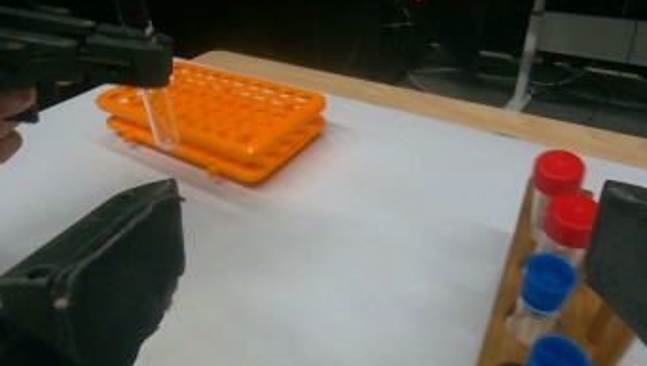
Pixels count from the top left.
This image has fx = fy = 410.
the orange rack at column 222, row 120 distance from viewpoint (centimetres): 41.1
which nearer pixel column 441, row 156 or pixel column 602, row 48: pixel column 441, row 156
camera depth of pixel column 562, row 237 (centimetres): 15.2
